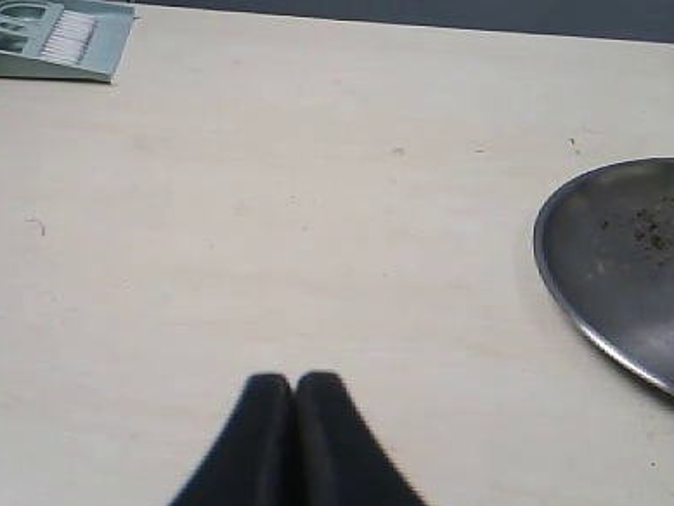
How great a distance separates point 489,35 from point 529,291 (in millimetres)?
316

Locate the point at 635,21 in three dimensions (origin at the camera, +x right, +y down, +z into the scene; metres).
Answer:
(0.318, -0.248, 0.931)

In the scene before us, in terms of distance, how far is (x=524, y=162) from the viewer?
51.6 centimetres

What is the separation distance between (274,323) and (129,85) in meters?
0.27

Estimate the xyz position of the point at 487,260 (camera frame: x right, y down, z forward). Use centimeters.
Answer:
(7.6, 0.4, 43.7)

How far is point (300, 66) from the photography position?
613mm

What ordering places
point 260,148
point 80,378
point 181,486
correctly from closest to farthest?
point 181,486
point 80,378
point 260,148

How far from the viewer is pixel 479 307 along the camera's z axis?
40.8cm

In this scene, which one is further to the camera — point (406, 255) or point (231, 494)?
point (406, 255)

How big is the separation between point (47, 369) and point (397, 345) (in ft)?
0.50

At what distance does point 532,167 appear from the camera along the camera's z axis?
0.51 meters

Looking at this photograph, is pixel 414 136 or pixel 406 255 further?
pixel 414 136

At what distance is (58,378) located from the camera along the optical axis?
0.36 metres

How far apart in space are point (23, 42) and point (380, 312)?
359 mm

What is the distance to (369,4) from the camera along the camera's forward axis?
96.9 cm

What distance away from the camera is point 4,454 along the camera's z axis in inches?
12.76

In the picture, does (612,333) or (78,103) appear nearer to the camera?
(612,333)

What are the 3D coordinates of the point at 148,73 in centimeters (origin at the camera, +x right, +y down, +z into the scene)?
(-13.4, -12.7, 59.4)

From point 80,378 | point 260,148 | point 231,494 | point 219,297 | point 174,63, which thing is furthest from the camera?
point 174,63

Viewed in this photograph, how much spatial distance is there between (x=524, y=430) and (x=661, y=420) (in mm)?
56

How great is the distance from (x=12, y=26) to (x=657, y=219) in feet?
1.49

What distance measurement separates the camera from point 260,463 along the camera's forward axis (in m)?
0.09

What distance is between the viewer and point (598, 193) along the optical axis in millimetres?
466
